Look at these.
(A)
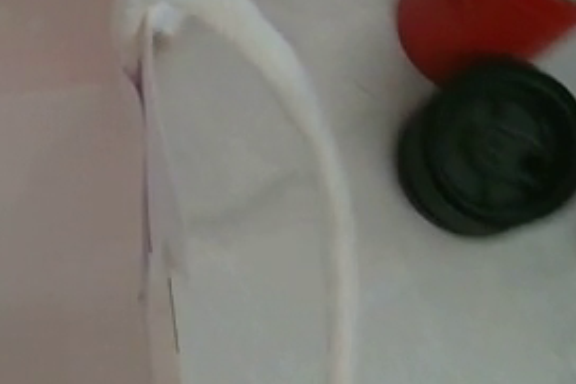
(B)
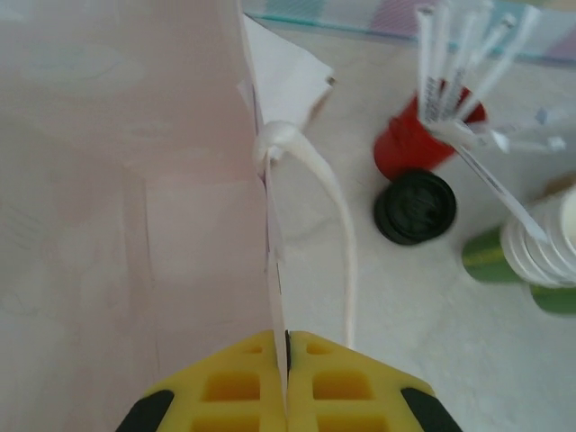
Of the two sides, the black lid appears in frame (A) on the right.
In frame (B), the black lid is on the right.
